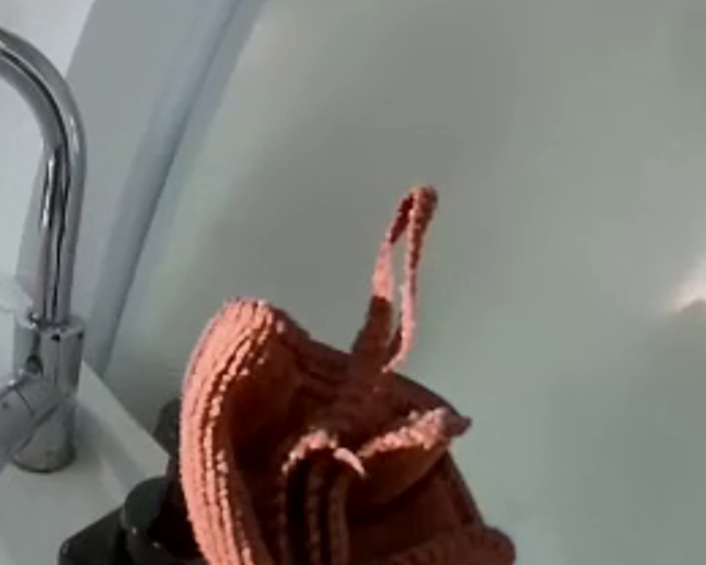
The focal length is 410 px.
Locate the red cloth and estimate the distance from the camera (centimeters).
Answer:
(319, 476), 7.8 centimeters

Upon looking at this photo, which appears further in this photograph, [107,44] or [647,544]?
[107,44]

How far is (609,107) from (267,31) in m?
0.364

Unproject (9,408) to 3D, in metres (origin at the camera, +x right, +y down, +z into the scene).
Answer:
(-0.181, 0.059, 0.164)

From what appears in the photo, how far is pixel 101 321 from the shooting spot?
1.694ft

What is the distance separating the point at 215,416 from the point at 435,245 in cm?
28.7

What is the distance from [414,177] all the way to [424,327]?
0.412ft

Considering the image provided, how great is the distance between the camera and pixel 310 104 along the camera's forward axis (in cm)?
41.7

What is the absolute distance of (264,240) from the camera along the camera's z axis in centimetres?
41.9

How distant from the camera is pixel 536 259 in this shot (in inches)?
12.05

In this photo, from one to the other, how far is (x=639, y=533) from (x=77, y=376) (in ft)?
1.345

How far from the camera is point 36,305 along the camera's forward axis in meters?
0.206

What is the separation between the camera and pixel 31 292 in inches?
16.29

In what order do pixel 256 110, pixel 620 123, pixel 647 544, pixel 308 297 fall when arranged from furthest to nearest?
pixel 256 110 → pixel 308 297 → pixel 620 123 → pixel 647 544

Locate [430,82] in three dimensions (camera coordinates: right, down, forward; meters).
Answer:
(0.070, -0.175, 0.363)

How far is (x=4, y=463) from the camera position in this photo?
0.152 m

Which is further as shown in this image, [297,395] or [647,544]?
[647,544]

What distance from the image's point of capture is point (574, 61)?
0.312m
